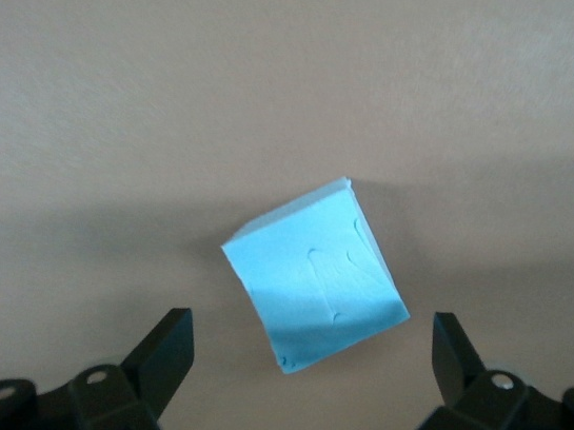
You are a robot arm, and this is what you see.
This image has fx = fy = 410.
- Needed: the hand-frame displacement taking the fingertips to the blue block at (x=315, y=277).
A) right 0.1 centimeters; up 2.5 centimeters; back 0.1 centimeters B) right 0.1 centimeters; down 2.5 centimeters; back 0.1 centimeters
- A
